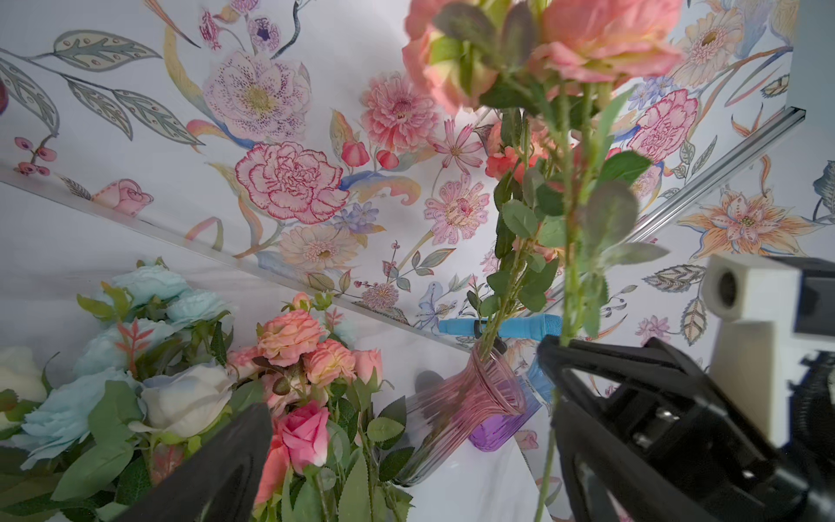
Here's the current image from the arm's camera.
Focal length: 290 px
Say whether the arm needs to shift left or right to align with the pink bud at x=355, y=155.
left
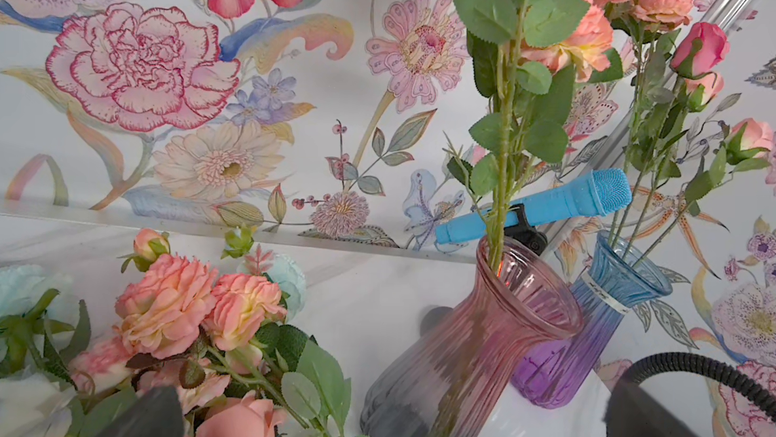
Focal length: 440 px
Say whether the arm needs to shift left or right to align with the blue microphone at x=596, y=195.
right
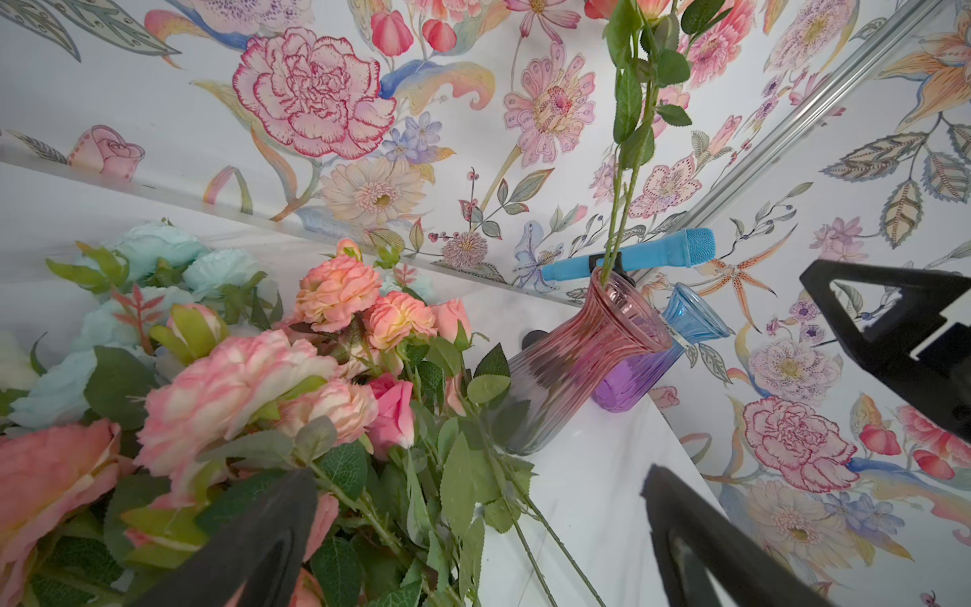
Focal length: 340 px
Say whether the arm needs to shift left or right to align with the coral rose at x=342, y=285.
left
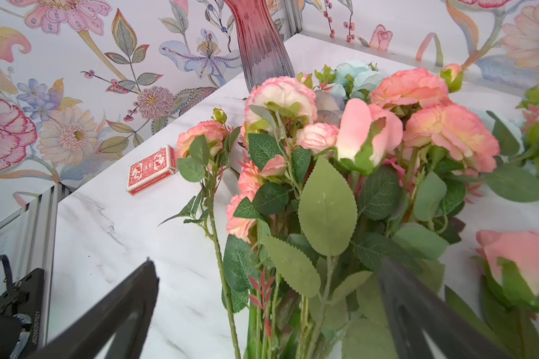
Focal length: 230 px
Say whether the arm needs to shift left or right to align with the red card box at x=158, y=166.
left
